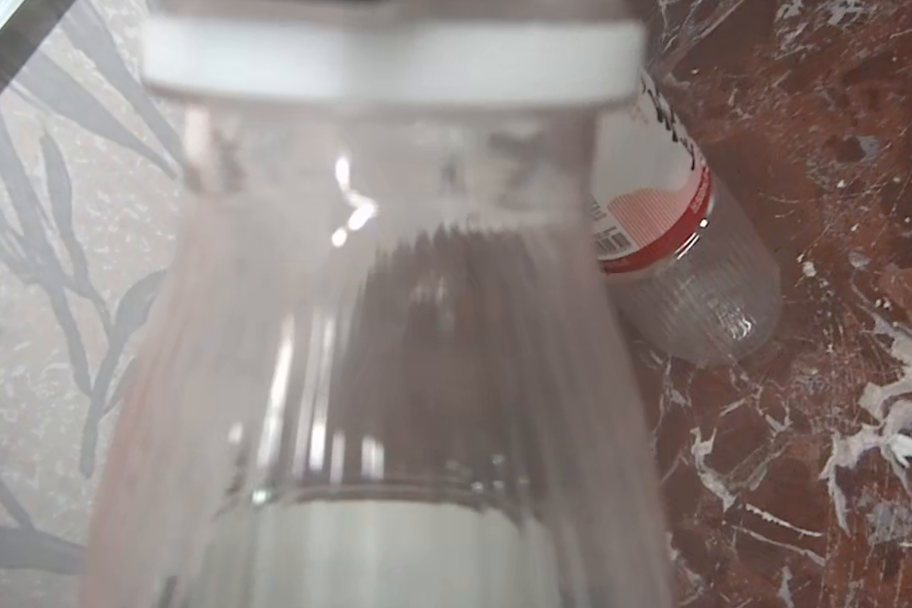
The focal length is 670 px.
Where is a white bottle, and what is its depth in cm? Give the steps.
Pixel: (690, 267)
Opposite edges: (608, 280), (730, 193)
Size in pixels = √((730 − 608)² + (280 − 193)²) = 150 px
True size ≈ 6.7 cm
Depth = focal length × true size ÷ size in pixels = 670 × 6.7 ÷ 150 = 29.9 cm
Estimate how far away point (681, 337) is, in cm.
34.6
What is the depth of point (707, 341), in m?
0.344
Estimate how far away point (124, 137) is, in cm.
58.4
